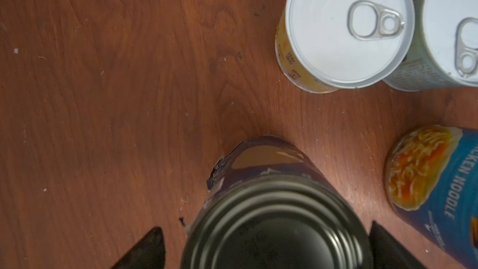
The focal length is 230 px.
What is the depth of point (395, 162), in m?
0.183
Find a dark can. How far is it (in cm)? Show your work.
Position in the image: (277, 250)
Edge pixels: (195, 218), (358, 218)
Size in pixels = 358 - 195 = 163 px
Real size ≈ 5.7 cm
Distance = focal length * real size / size in pixels = 230 * 5.7 / 163 = 8.0 cm
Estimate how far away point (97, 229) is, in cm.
18.4
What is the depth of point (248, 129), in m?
0.190
